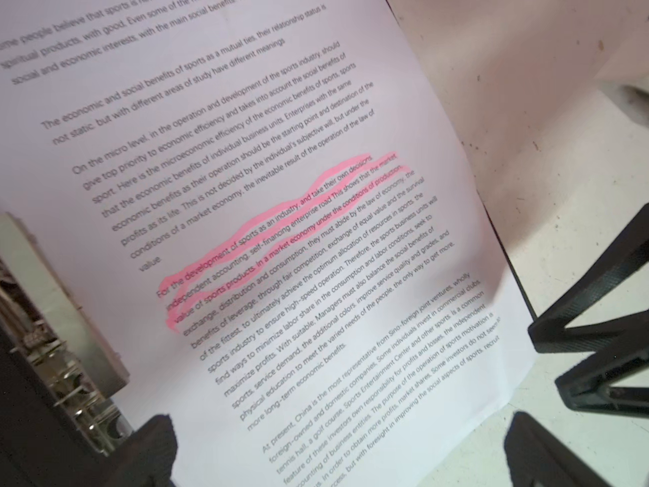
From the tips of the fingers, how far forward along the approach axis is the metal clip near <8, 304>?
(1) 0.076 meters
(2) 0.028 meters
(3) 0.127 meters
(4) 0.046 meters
4
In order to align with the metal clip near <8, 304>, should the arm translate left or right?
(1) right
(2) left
2
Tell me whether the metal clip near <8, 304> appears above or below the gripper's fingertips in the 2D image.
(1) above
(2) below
1
